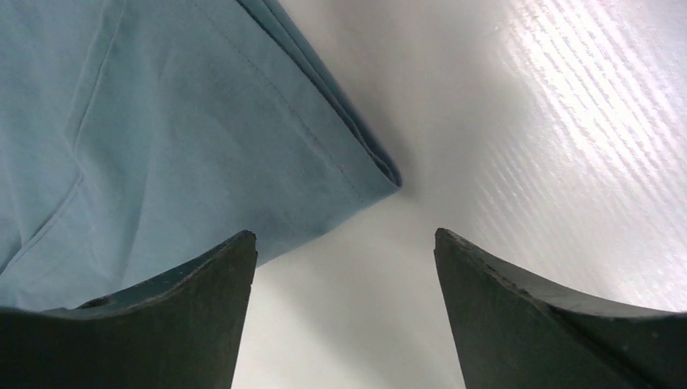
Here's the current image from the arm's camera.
Relative to the camera, is the spot at pixel (434,61) farther off than the spot at pixel (148,98)? Write 1 for yes and 0 for no.
=> 0
When you look at this picture and think about how far things are from the camera, which would you say is nearer, the spot at pixel (328,133) or the spot at pixel (226,337)?
=> The spot at pixel (226,337)
Roughly how far is the spot at pixel (210,195) from the spot at pixel (328,133) in the actual scene?
=> 8.7cm
The spot at pixel (283,363): how much farther than the spot at pixel (344,267)?
=> 5.4cm
I want to know how far the spot at pixel (210,195) is from the camera.
=> 20.3cm
